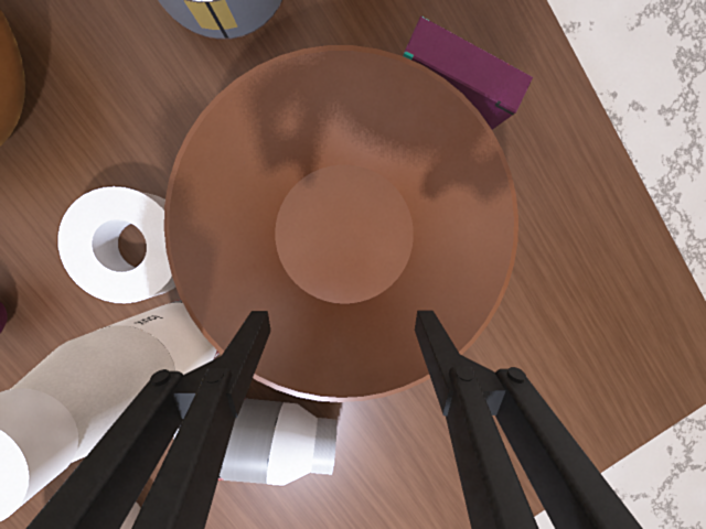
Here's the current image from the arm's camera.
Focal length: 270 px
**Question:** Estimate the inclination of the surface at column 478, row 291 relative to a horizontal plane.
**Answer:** 49 deg

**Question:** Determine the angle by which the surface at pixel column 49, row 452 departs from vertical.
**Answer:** 0 deg

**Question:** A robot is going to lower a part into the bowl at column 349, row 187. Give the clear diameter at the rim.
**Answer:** 17.6cm

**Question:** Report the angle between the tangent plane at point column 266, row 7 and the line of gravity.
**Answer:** 0 deg

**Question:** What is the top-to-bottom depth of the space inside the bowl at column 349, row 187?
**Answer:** 4.6cm

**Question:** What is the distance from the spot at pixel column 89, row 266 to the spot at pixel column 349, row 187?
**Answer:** 16.6cm

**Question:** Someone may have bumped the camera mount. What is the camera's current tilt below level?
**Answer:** 84 deg

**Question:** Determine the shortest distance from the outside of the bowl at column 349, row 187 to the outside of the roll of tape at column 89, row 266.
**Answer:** 2.7cm

